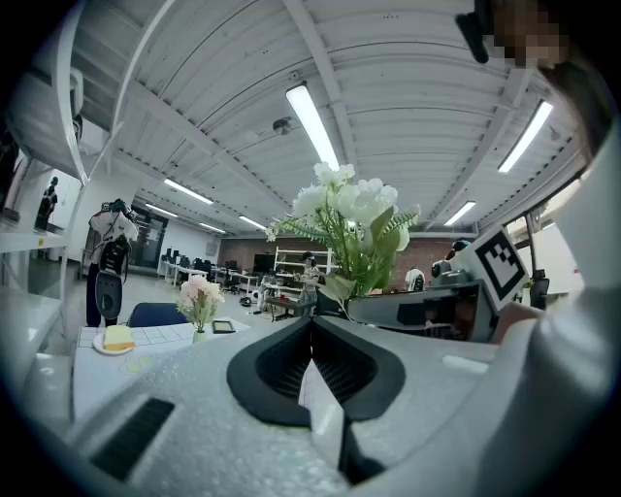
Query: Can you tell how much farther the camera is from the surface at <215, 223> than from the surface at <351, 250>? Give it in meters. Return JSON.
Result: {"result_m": 4.57}
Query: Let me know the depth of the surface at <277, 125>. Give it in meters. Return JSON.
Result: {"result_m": 1.23}
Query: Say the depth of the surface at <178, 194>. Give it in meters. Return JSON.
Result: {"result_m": 3.15}
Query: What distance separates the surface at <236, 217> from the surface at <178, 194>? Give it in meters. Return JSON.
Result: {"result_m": 1.93}
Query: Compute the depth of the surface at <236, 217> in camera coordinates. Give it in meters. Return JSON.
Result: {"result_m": 4.56}
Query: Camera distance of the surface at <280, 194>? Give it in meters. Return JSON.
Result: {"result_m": 3.33}
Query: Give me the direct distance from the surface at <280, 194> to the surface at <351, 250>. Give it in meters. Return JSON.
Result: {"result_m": 3.46}
